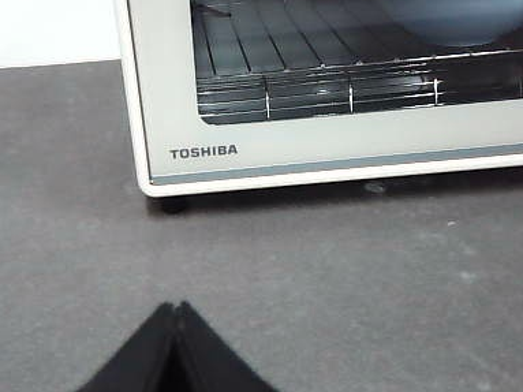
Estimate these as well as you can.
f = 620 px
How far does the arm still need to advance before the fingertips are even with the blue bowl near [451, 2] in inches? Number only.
9.9
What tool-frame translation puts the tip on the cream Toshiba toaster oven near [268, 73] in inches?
right: 2.1; up: 0.5; forward: 10.1
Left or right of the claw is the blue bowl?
right
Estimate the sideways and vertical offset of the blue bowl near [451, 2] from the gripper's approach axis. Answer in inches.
right: 5.9; up: 2.0
